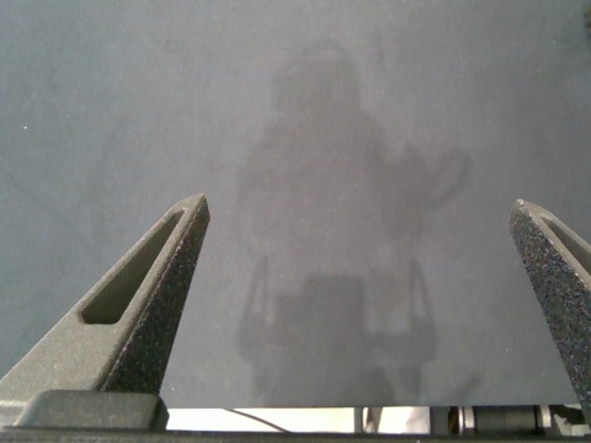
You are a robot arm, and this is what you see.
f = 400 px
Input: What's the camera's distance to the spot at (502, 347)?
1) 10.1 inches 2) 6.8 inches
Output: 1
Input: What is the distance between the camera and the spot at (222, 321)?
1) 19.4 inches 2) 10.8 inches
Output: 2
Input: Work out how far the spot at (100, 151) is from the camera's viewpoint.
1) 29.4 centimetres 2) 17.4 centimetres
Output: 1
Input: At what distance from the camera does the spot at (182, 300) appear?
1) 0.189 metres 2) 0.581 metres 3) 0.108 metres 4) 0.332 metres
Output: 3
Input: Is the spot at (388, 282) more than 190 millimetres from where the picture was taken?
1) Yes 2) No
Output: 1
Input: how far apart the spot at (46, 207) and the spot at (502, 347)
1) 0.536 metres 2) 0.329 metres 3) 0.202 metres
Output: 2
